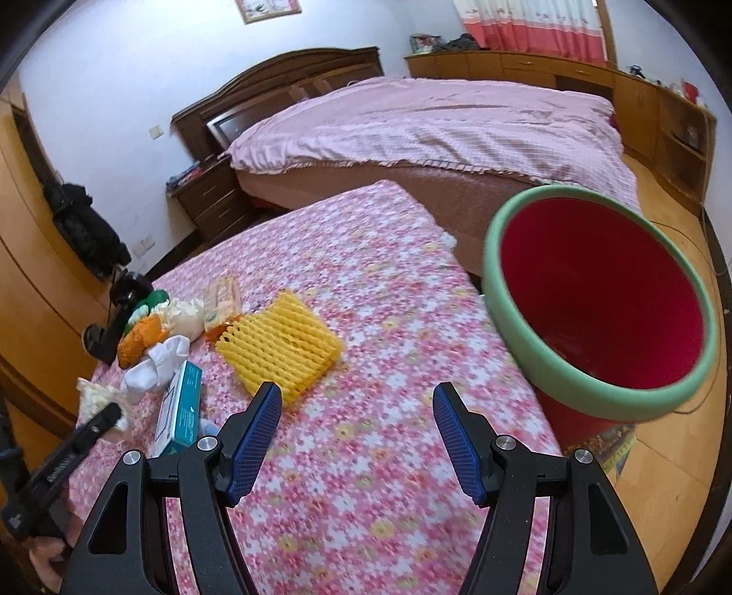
The surface at <551, 262>: more than 5 inches from the lens or not? Answer yes or no.
yes
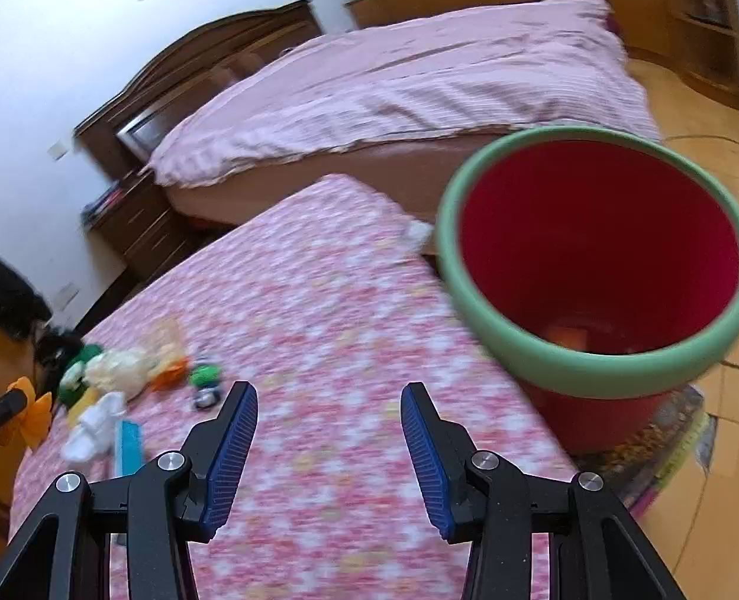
The surface at <354, 86>: more than 60 inches from the lens or not? Answer yes or no.
no
